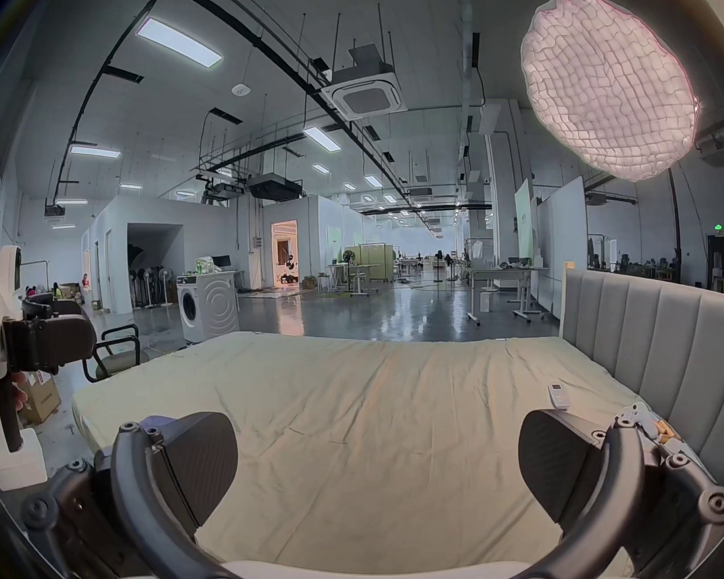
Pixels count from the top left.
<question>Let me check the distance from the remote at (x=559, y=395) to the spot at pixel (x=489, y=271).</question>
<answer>roughly 2.70 m</answer>
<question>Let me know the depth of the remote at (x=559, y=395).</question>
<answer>roughly 0.55 m</answer>
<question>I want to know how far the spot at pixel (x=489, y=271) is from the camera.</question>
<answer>roughly 2.97 m</answer>
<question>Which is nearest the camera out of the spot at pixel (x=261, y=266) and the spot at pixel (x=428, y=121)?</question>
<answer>the spot at pixel (x=428, y=121)</answer>
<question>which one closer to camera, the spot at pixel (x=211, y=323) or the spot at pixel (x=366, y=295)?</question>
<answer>the spot at pixel (x=211, y=323)</answer>
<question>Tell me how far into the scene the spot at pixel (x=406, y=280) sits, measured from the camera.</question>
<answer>roughly 7.40 m</answer>
